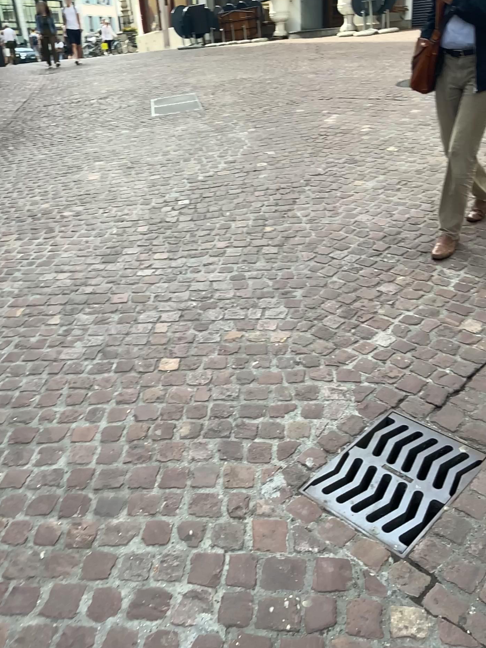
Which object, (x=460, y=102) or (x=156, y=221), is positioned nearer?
(x=460, y=102)

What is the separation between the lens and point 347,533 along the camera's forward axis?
1647mm

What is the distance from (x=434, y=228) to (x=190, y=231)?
5.23 ft

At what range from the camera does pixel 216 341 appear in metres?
2.61

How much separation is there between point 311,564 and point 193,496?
453mm

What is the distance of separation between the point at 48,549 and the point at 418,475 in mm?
1196

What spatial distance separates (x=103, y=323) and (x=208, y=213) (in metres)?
1.54

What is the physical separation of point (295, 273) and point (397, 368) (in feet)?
3.26

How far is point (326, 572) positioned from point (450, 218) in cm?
216

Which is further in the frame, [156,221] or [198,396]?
[156,221]

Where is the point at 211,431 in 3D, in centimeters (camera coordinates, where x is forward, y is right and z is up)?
(209, -12, -40)

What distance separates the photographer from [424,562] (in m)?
1.53

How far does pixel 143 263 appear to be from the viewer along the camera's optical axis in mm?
3477

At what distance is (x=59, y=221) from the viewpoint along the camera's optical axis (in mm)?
4367

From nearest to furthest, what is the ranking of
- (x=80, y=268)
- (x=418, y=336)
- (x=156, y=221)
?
(x=418, y=336), (x=80, y=268), (x=156, y=221)

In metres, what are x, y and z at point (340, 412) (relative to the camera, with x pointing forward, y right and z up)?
(2.13, 0.37, -0.34)

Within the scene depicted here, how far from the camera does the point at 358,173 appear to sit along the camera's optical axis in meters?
4.44

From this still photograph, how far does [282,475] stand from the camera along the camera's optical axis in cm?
187

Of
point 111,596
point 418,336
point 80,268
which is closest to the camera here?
point 111,596

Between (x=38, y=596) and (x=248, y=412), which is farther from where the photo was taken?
(x=248, y=412)

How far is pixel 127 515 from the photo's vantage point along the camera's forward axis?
178 centimetres

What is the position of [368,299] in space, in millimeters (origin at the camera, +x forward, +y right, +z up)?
(2792, 631, 121)

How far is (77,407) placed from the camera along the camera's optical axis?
2.30m
